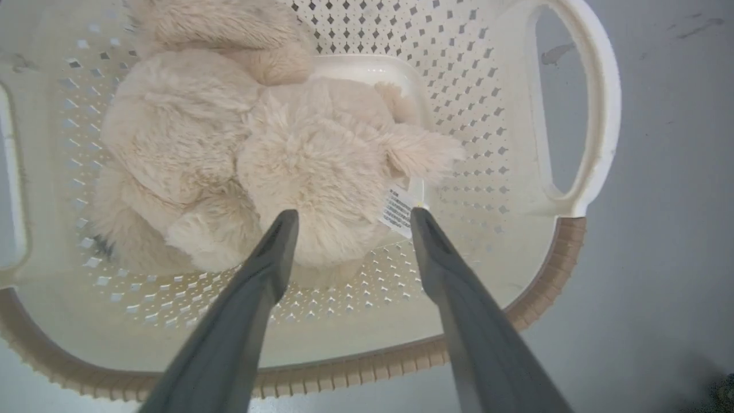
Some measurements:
depth difference (the thin tag at (395, 210) farther than the plush laundry at (297, 155)) - 1 inch.
Euclidean distance point (526, 211) to point (317, 195) - 5 inches.
point-to-point distance the thin tag at (395, 210)–the perforated plastic laundry basket at (482, 115) - 3 inches.
dist the plush laundry at (297, 155) to the rigid perforated basket at (603, 115) - 6 inches.
the rigid perforated basket at (603, 115) camera distance - 4 inches.
